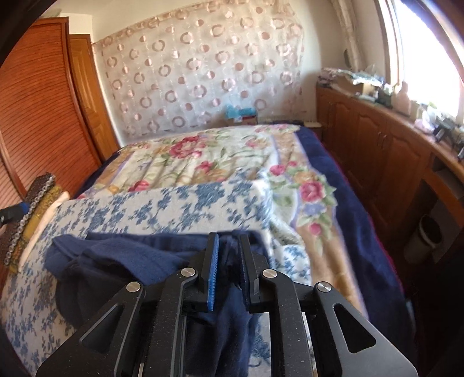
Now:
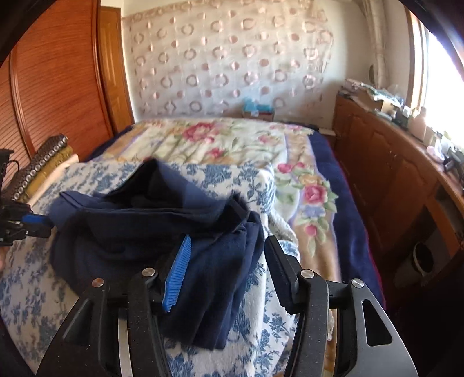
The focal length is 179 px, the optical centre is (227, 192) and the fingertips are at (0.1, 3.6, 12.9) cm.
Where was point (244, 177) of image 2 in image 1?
[238, 193]
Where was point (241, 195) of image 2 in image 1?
[238, 212]
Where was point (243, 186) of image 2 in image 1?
[238, 202]
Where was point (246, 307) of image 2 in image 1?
[263, 331]
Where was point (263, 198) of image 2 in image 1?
[261, 212]
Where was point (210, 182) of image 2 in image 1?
[204, 203]
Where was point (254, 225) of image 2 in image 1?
[258, 248]
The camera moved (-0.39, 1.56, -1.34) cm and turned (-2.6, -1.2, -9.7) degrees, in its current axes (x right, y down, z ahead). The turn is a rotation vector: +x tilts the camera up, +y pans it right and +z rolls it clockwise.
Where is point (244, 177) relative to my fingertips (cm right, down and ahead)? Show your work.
Same point in image 1: (238, 193)
Lens distortion: small
Corrected for the turn = (238, 193) rotated by (2.6, 1.2, 9.7) degrees = (242, 187)
Disparity in y = 187 - 177 = 10 px
Pixels from centre = 187 - 192 = -5 px
Depth = (focal length * move down - pixels from centre * move ahead) / disparity = (179 * 1.56 - (-5) * (-1.34)) / 10 = (279.24 - 6.7) / 10 = 272.54 / 10 = 27.3 cm
Right of the camera = (x - centre x) * depth / focal length = (244 - 227) * 27.3 / 179 = 2.6 cm
Down from the camera = (y - centre y) * depth / focal length = (177 - 192) * 27.3 / 179 = -2.3 cm
From the fingertips = (right, down, depth) - fingertips = (2.6, -2.3, 27.3) - (0.1, 3.6, 12.9) = (2.5, -5.9, 14.4) cm
Between the fingers? no
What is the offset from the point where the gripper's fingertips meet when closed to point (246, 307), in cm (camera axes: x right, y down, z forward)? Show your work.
Same point in image 1: (263, 331)
Lens distortion: too large to triangulate
Depth by eye ≈ 13.8 cm
Right of the camera ≈ 1.7 cm
Down from the camera ≈ 10.5 cm
From the fingertips = (right, down, depth) - fingertips = (1.7, 10.5, 13.8) - (0.1, 3.6, 12.9) = (1.6, 6.9, 0.9) cm
Between the fingers? no
